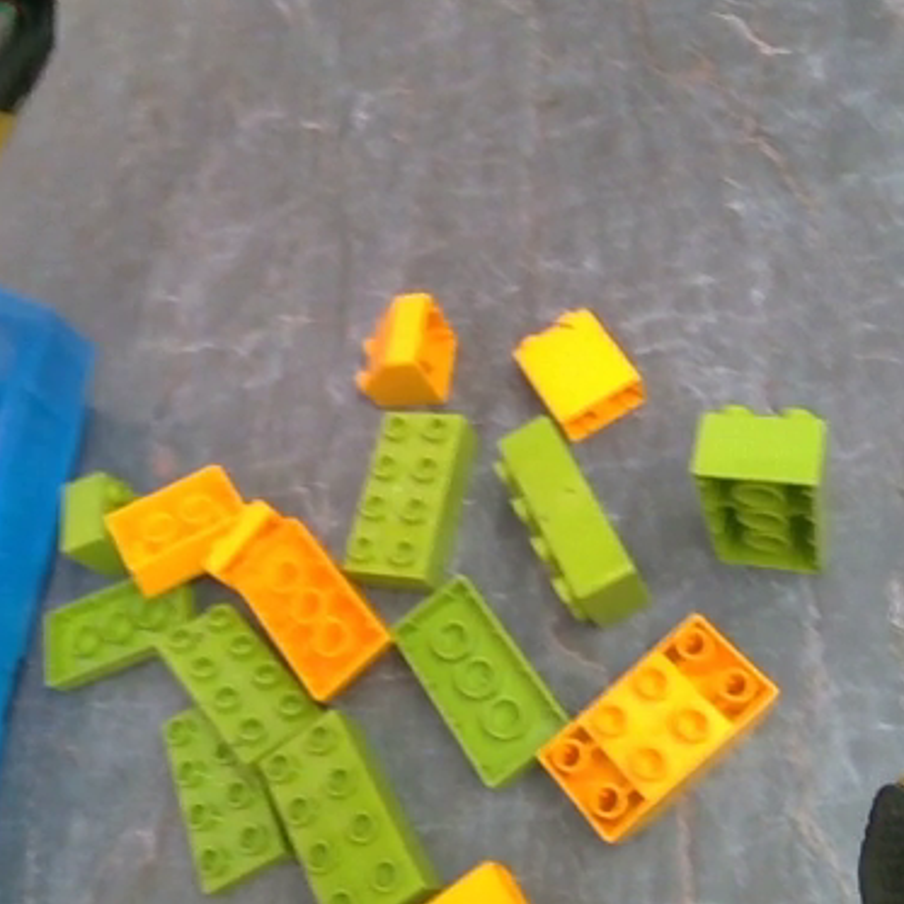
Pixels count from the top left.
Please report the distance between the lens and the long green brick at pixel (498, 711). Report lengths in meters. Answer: 0.301 m
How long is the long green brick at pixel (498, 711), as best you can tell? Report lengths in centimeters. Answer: 6.5 cm
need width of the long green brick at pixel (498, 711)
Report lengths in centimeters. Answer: 3.1 cm
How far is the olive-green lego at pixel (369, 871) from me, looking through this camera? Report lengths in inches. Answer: 11.1 in
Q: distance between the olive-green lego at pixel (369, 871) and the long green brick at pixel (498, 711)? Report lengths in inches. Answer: 2.4 in
